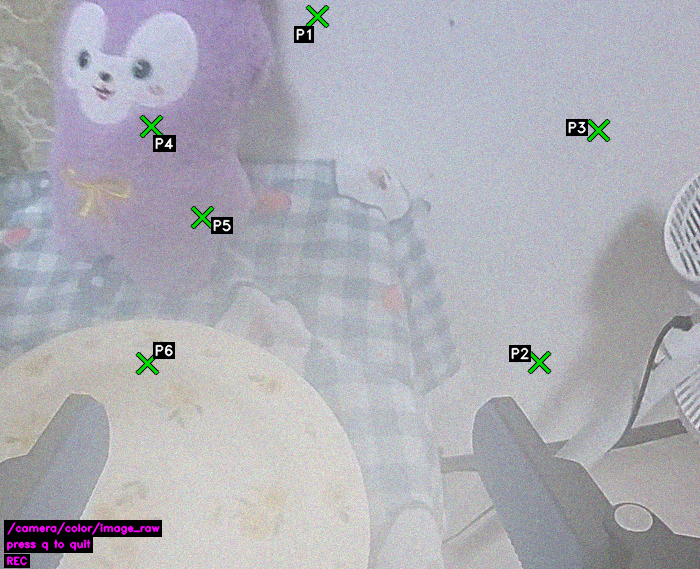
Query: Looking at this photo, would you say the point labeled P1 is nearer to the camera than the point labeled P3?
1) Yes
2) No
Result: 1
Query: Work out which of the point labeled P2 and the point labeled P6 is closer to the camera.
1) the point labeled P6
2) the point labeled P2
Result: 1
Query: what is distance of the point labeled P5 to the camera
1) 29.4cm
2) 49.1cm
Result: 1
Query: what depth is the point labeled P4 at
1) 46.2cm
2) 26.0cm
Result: 2
